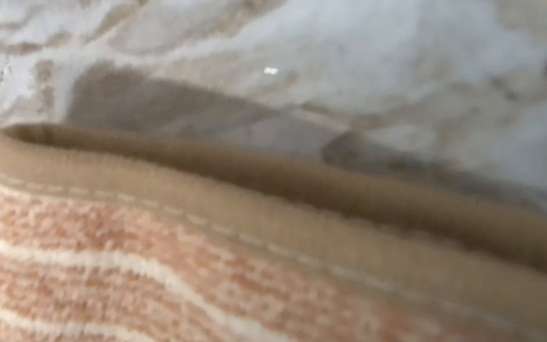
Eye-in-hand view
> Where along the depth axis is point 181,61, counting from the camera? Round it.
Approx. 0.09 meters.
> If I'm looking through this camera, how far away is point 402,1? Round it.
Approx. 0.08 meters.
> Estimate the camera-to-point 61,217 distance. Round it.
Approx. 0.08 meters.
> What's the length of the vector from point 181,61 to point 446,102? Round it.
Approx. 0.04 meters.
